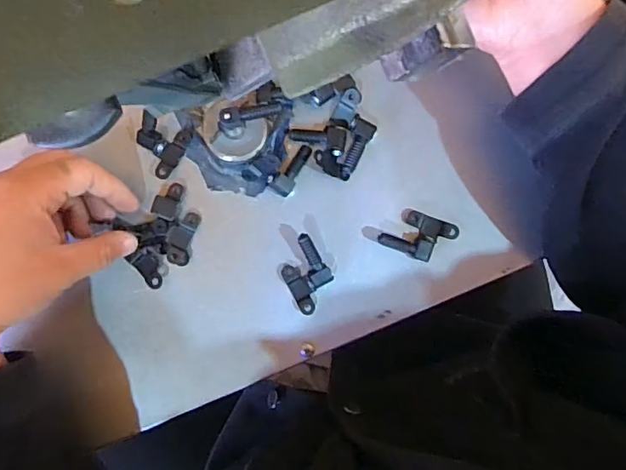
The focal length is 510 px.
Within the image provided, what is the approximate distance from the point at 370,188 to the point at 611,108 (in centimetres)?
14.3

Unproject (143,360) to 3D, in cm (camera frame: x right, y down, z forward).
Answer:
(-11.2, 8.3, 33.6)

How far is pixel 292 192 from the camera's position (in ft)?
1.091

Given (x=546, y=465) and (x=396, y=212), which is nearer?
(x=546, y=465)

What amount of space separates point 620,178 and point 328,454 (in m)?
0.243

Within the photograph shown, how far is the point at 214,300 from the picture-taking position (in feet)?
1.111

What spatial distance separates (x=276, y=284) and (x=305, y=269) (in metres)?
0.022

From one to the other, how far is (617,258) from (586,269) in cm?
1.8

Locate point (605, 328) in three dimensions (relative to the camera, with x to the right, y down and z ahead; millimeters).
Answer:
(173, 55, 299)

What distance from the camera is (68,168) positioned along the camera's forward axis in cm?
28.4

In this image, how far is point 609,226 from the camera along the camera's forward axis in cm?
28.8

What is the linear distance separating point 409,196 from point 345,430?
0.176 meters

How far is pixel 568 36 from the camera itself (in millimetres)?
253

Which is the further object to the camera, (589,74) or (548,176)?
(548,176)

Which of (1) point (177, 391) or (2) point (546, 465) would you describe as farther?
(1) point (177, 391)

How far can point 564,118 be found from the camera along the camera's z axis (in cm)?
26.4

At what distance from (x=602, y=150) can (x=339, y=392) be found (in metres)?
0.294

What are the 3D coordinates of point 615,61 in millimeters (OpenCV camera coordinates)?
(148, -85, 248)

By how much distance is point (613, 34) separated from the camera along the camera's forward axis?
0.248 meters

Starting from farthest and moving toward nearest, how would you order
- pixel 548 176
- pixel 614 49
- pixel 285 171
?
pixel 285 171, pixel 548 176, pixel 614 49

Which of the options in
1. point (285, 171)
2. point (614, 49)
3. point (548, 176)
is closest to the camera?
point (614, 49)

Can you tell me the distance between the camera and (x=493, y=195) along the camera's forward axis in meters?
0.352

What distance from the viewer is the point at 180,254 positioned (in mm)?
327
